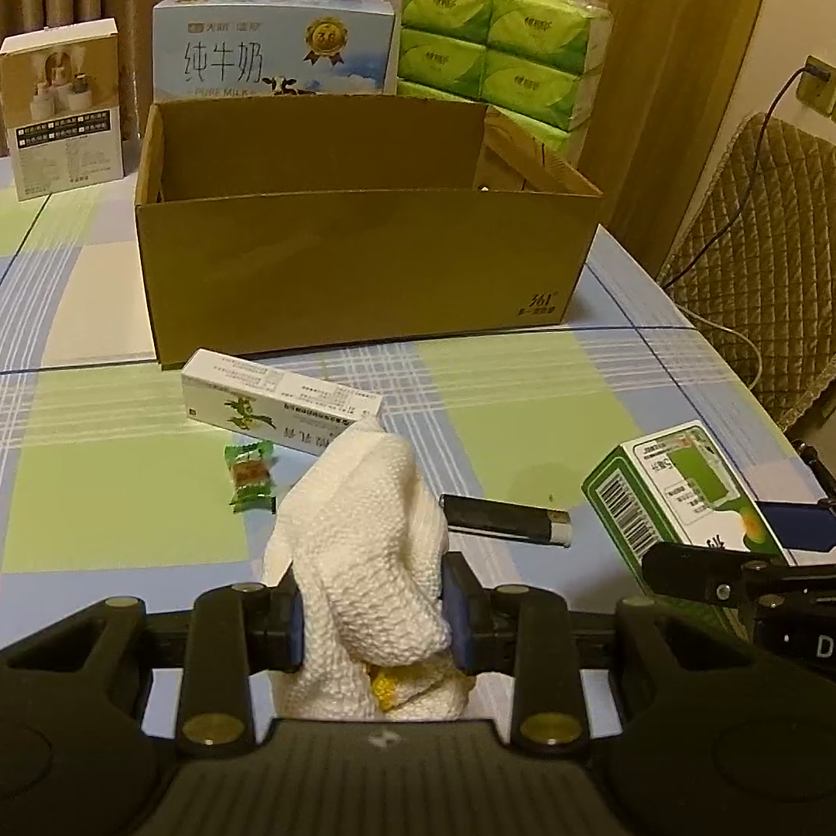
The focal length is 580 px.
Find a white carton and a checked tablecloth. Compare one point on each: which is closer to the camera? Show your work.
White carton: at (275, 395), depth ≈ 33.7 cm
Checked tablecloth: at (12, 364), depth ≈ 37.2 cm
Compare the depths: 33.7 < 37.2
Answer: white carton
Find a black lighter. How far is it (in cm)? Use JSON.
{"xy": [503, 519], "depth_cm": 33.1}
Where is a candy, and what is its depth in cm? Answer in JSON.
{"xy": [248, 477], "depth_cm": 32.3}
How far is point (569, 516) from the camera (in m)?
0.339
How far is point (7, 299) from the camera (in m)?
0.420
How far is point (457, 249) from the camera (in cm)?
38.9
